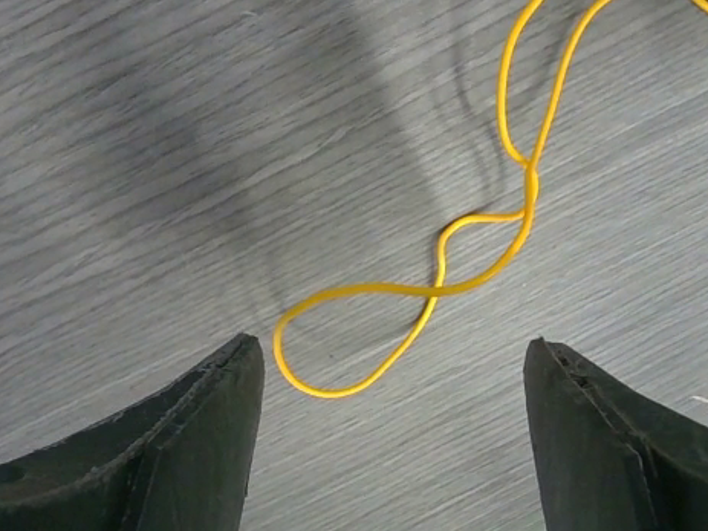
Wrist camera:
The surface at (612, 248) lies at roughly 0.20 metres from the camera.
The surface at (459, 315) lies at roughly 0.20 metres from the camera.
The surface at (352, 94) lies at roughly 0.16 metres from the camera.
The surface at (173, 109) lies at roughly 0.15 metres from the camera.
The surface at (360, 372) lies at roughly 0.20 metres from the camera.
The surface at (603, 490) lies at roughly 0.09 metres from the camera.
